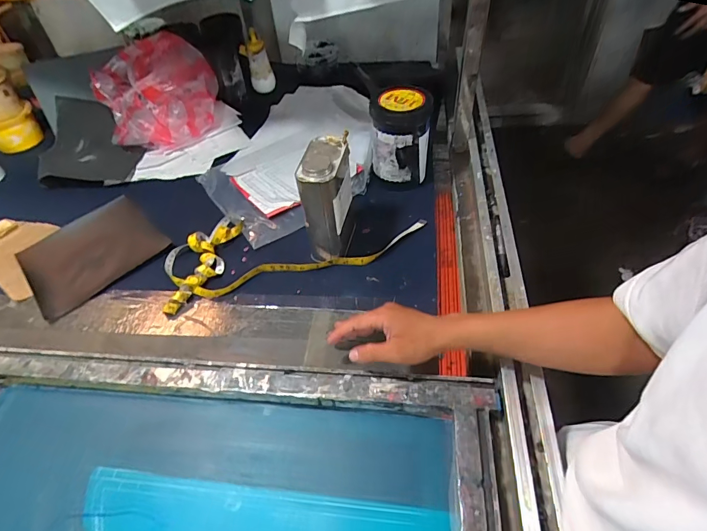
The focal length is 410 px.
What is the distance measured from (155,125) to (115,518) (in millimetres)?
721

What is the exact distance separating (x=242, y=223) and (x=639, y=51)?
2.247 m

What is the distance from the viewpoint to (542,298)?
227.5 cm

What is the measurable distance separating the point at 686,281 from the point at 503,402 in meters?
0.248

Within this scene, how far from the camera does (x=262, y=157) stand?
878mm

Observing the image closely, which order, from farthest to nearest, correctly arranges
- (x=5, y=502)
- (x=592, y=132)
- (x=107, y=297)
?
(x=592, y=132) → (x=107, y=297) → (x=5, y=502)

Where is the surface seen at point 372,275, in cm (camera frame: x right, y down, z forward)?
(3.1, 1.6, 65.9)

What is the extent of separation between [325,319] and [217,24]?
0.790 meters

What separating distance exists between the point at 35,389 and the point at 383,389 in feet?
1.591

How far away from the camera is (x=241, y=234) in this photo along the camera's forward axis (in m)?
0.734

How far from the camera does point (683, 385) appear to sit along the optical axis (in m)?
0.270

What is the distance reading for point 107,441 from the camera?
1.685 feet

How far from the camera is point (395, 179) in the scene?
0.774 m

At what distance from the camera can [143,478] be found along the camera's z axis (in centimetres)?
48.4

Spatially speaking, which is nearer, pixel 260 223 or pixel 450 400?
pixel 450 400

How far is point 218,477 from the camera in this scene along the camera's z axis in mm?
480

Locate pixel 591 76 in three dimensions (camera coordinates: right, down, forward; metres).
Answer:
(1.254, -0.994, 2.159)

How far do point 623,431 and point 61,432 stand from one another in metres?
0.637

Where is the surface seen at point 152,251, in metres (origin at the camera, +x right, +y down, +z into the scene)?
(-0.353, -0.025, 0.713)

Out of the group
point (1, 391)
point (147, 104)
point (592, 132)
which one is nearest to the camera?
point (1, 391)

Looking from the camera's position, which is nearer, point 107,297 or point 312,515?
point 312,515

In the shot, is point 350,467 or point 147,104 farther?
point 147,104

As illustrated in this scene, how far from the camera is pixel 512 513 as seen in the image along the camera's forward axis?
0.438m
